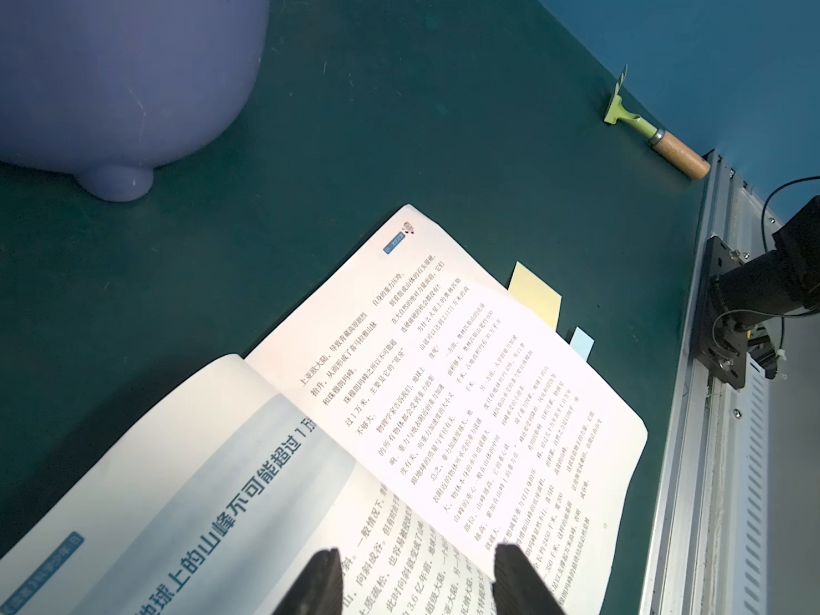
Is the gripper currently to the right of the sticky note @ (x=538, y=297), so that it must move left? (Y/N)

N.

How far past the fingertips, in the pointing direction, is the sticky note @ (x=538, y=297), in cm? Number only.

21.7

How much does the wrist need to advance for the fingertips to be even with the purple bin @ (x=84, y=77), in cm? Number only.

10.0

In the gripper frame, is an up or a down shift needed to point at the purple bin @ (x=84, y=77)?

up

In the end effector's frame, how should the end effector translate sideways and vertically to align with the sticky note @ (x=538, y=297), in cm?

right: 9.6; down: 3.2

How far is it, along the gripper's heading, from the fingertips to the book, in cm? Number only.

10.5

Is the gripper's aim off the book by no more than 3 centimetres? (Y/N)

N.

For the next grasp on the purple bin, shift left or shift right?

left

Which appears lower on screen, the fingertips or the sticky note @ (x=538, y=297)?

The fingertips.

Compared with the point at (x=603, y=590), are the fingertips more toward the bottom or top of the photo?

Top.

